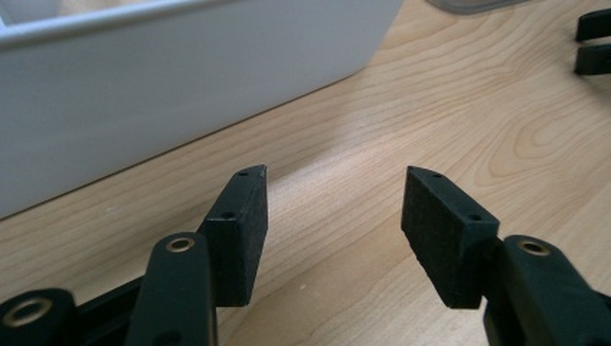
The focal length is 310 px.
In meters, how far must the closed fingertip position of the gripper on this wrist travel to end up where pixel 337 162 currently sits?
0.057

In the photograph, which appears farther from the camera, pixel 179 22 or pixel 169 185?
pixel 169 185

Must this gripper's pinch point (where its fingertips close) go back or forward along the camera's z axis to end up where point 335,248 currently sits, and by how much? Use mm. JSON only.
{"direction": "forward", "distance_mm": 31}

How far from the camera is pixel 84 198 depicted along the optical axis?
0.131m

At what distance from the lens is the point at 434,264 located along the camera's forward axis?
0.082 meters

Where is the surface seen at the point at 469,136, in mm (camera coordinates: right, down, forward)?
(105, -24, 200)

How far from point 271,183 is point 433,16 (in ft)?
0.701

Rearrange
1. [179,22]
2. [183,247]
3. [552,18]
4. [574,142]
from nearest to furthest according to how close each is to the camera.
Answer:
[183,247], [179,22], [574,142], [552,18]

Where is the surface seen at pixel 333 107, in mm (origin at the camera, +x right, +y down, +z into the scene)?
(17, -39, 187)

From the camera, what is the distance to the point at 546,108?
9.14 inches

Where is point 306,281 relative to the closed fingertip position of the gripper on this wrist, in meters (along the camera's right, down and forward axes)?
(-0.009, 0.039, 0.021)

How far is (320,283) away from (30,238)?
116 mm

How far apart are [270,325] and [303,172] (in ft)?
0.237

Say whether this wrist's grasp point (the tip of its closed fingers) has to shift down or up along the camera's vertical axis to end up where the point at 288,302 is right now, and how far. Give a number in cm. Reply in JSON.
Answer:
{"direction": "down", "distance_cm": 4.5}

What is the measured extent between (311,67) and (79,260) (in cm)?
13.2

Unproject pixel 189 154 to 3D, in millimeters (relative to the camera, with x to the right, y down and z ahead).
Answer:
(-56, -9, 151)

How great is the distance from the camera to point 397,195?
16.6 cm

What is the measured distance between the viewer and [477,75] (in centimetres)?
23.3

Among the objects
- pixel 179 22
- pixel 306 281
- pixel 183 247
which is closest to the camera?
pixel 183 247

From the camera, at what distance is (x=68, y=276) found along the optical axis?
0.116 m

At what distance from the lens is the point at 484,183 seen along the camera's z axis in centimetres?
18.3

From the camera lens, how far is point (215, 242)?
73 millimetres

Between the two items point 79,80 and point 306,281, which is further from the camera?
point 306,281

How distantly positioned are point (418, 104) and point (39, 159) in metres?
0.195

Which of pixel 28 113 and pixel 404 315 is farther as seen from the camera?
pixel 404 315

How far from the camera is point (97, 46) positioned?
82mm

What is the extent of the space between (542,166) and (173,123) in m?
0.221
